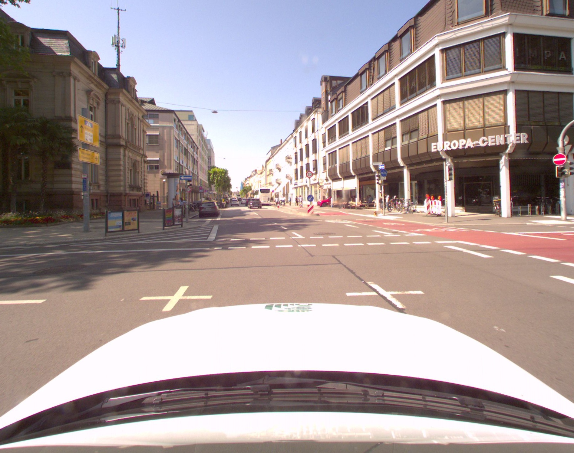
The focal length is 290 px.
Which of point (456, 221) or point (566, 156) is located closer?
point (456, 221)

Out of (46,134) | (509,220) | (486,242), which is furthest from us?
(46,134)

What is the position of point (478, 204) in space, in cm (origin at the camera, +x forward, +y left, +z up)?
(2100, -1368, 161)

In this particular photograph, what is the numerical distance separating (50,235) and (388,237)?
14336 mm

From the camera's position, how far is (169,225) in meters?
15.5

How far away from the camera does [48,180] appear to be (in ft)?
69.4

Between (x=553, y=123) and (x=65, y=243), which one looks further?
(x=553, y=123)

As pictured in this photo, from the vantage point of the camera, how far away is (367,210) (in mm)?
28950

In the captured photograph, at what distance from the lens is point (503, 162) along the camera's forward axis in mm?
16967

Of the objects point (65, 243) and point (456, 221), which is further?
point (456, 221)

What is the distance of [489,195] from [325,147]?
24.0m

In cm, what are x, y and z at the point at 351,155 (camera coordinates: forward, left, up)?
(3169, -712, 775)

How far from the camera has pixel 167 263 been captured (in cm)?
670

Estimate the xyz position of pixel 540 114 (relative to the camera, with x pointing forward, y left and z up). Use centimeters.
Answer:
(1659, -1477, 644)

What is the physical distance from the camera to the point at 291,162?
64.0 meters

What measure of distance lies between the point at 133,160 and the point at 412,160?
27.5 meters

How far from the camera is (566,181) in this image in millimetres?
18025

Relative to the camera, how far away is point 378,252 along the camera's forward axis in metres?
7.52

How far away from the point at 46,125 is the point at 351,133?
1042 inches

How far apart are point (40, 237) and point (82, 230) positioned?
230 centimetres

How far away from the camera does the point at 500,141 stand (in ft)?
53.1

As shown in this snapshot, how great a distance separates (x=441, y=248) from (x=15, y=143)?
22641mm

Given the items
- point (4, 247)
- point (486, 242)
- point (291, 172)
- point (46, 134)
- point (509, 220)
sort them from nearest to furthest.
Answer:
point (486, 242), point (4, 247), point (509, 220), point (46, 134), point (291, 172)
